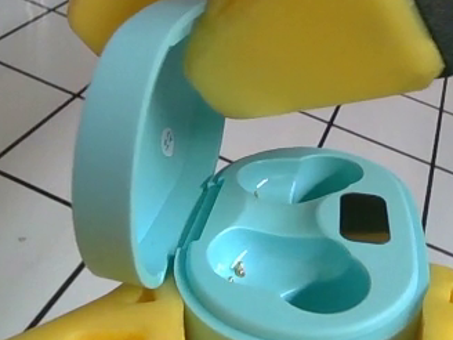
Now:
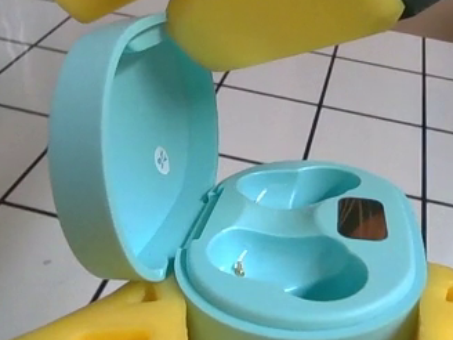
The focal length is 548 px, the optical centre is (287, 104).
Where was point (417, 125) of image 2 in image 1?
[426, 161]
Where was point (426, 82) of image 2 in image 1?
[441, 118]
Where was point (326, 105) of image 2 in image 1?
[336, 124]
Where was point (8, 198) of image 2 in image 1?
out of view
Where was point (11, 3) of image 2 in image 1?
out of view
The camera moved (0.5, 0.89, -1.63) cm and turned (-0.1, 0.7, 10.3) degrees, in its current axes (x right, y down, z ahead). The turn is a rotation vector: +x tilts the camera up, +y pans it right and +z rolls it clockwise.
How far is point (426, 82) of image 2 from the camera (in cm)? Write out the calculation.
Match in image 1: (441, 118)
Lens distortion: small
With the camera's turn undone = (441, 118) rotated by (0.1, -0.7, -10.3) degrees = (434, 90)
Parallax in x = 434 - 426 = 8 px, too small to triangulate
Depth ≈ 58.3 cm
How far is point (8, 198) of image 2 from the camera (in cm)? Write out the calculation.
Match in image 1: out of view, so can't triangulate
Depth ≈ 38.8 cm
